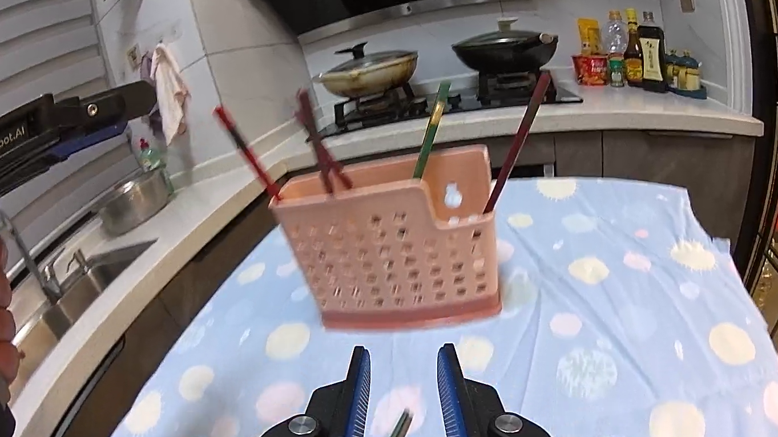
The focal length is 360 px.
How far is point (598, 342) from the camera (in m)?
0.26
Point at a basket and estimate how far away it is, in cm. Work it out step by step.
Position in the image: (395, 251)
Edges: (296, 259), (495, 229)
Size in the image = sqrt((495 - 296)^2 + (259 - 229)^2) = 201 px
Real size: about 17.7 cm
Distance = focal length * real size / size in the image = 360 * 17.7 / 201 = 31.7 cm
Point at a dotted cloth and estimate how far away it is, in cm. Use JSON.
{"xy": [629, 331], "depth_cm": 26.3}
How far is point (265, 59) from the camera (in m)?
0.96
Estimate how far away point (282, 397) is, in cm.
29.3
